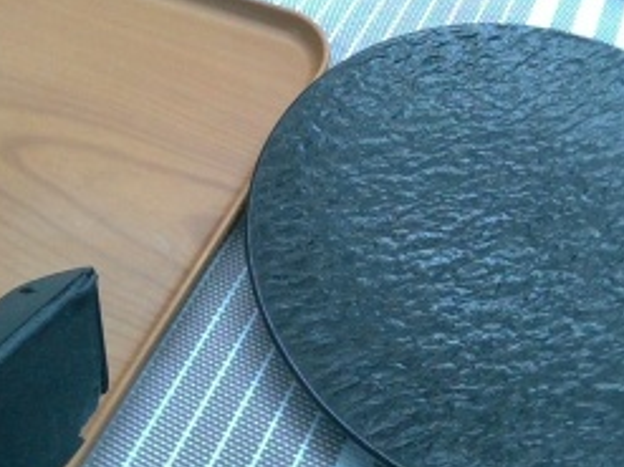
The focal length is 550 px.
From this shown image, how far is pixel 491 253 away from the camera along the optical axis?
0.207 metres

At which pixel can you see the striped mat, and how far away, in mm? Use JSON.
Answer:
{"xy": [203, 443], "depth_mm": 182}

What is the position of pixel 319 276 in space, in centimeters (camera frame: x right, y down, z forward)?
(0.3, 1.5, 19.6)

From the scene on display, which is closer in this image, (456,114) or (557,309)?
(557,309)

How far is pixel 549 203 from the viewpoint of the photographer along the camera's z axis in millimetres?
218

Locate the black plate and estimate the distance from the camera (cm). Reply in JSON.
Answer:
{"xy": [544, 263], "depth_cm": 20.5}

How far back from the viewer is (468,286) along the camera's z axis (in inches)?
7.88

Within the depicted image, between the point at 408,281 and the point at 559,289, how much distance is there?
0.056 metres

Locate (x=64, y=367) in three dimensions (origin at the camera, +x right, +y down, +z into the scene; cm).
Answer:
(-3.5, 1.9, 7.7)

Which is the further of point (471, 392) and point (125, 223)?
point (125, 223)

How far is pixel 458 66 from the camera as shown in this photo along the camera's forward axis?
24.7 cm

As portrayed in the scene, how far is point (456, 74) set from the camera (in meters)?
0.246

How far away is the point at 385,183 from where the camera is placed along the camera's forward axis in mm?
221

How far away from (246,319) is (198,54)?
143 mm

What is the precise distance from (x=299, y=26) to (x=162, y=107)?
0.079 metres

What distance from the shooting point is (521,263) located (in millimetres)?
205

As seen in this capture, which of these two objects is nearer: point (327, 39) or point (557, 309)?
point (557, 309)

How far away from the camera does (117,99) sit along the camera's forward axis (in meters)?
0.260

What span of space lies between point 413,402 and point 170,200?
0.418 ft
